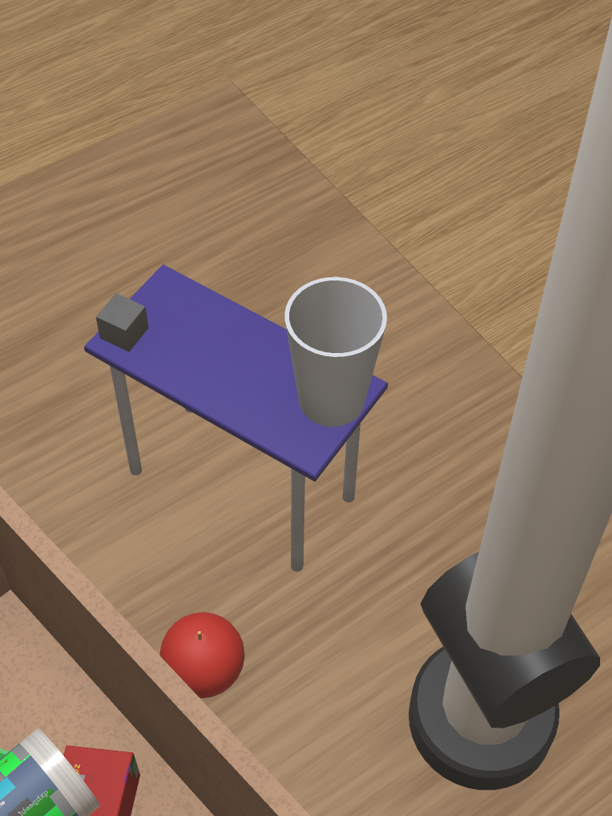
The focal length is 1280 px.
- Find the distance between the cube seen at column 122, row 322 and the camera.
(a) 1945 millimetres
(b) 8372 millimetres
(c) 4036 millimetres
(d) 938 millimetres
- d
- Is the breadth of the cube seen at column 122, row 322 smaller than 20 millimetres?
(a) Yes
(b) No
- b
- Ignore everything else; how wide is the cup?
(a) 16 millimetres
(b) 63 millimetres
(c) 32 millimetres
(d) 124 millimetres
- b
- What is the depth value of the cup?
(a) 906 millimetres
(b) 1767 millimetres
- a
